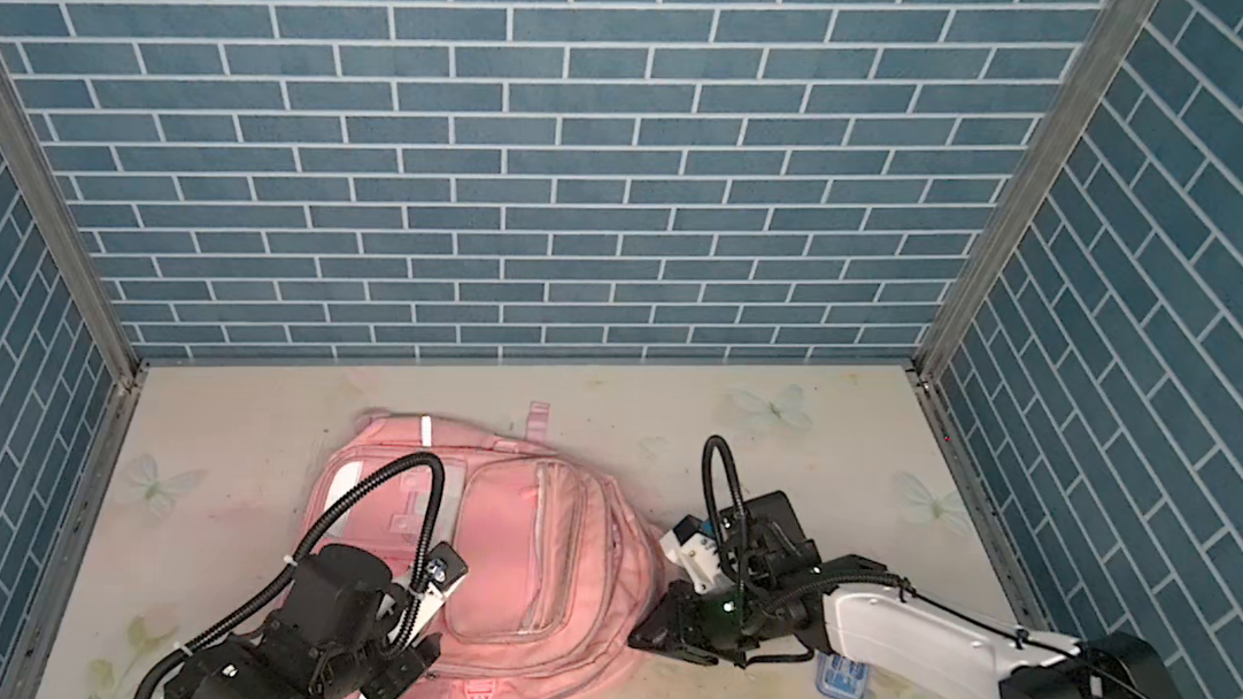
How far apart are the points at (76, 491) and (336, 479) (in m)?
0.389
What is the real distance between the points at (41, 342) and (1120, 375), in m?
1.246
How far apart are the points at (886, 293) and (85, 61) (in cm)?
105.0
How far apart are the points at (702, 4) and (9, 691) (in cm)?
107.3
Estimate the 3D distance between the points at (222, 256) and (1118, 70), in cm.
106.5
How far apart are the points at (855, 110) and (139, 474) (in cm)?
99.1
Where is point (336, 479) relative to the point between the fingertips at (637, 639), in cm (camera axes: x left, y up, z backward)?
34.5, 16.2, -13.9
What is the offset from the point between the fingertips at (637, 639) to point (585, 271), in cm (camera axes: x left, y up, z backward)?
2.8, 43.9, -25.2
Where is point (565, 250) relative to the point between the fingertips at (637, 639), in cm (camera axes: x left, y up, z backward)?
5.7, 46.3, -22.7
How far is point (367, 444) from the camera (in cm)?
107.9
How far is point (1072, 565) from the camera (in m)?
0.978
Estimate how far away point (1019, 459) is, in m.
1.078
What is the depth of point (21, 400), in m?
1.013
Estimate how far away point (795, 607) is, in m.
0.680
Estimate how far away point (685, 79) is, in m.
0.942
